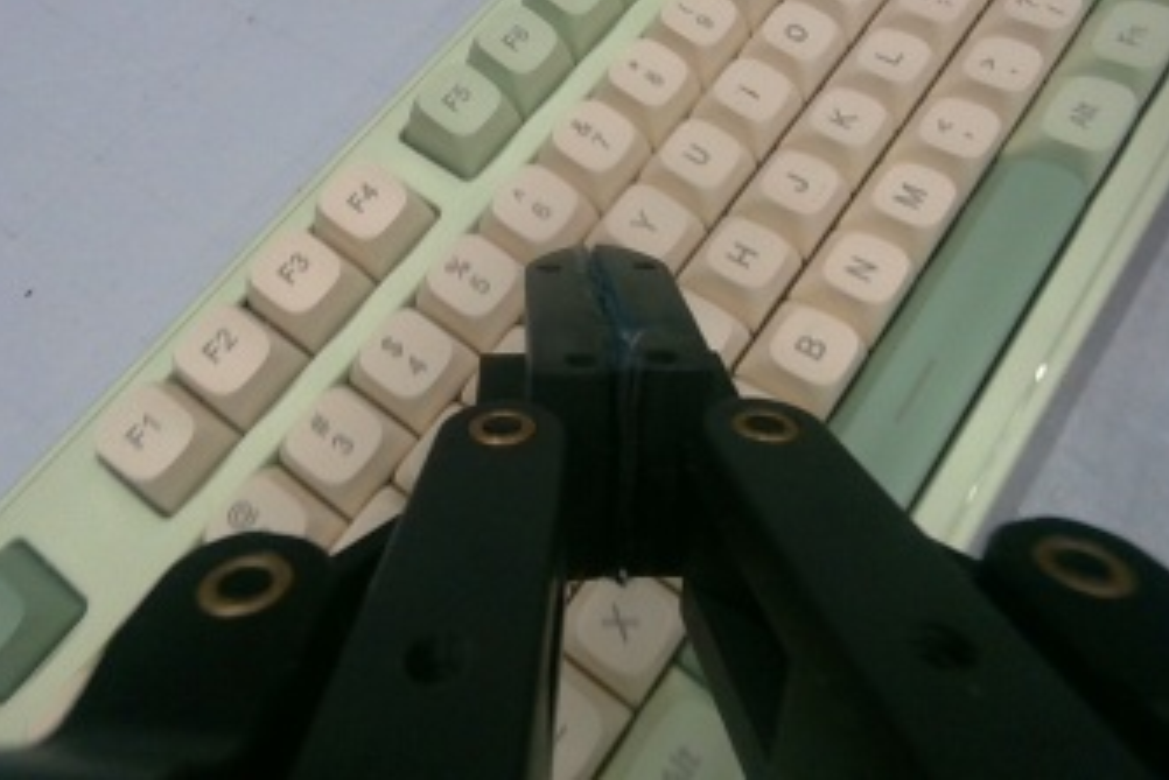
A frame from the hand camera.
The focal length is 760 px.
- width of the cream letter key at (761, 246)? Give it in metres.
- Roughly 0.015 metres.
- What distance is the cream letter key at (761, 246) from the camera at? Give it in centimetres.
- Roughly 14.0 centimetres.
